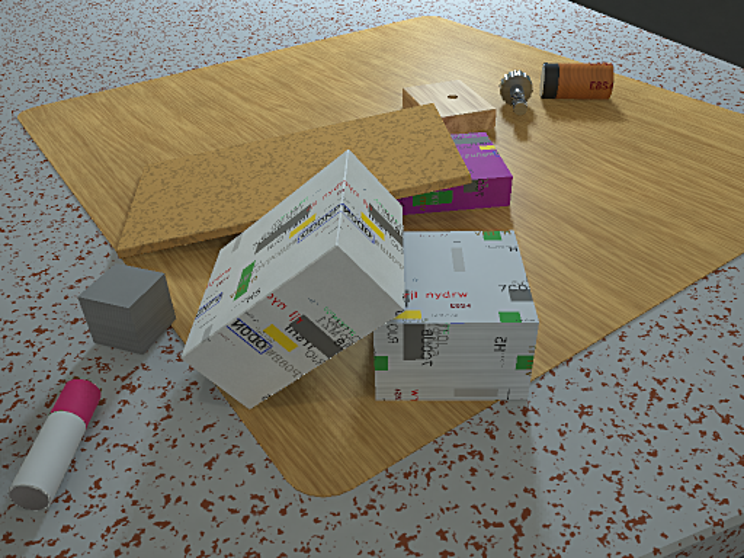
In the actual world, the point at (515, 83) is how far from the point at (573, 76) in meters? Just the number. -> 0.04
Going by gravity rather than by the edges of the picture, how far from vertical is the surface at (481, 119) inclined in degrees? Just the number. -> 1
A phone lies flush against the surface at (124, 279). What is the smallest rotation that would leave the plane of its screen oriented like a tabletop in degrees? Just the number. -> 0
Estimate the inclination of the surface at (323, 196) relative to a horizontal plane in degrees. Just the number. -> 39
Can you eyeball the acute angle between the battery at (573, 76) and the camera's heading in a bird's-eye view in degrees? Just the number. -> 82
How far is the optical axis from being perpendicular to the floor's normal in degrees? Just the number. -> 36
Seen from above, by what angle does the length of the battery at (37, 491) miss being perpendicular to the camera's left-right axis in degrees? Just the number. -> 2
